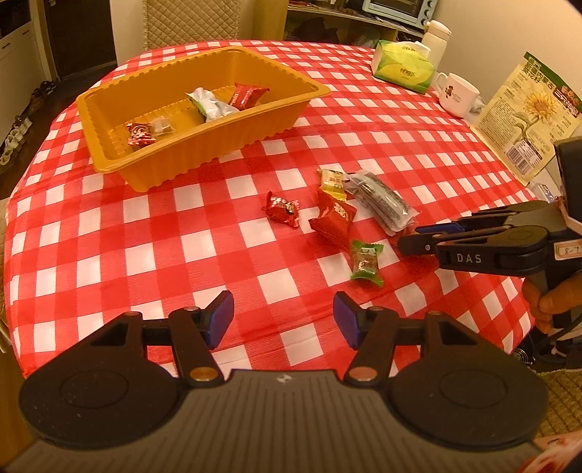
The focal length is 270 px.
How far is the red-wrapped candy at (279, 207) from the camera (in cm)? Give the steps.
Actual size ≈ 3.2 cm
Opposite edges: (266, 203), (298, 215)
Apparent size = √((298 − 266)² + (215 − 203)²) = 34 px
Depth = focal length × actual size / apparent size = 270 × 3.2 / 34 = 25.4 cm
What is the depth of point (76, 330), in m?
0.169
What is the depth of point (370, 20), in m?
0.921
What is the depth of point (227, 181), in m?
0.279
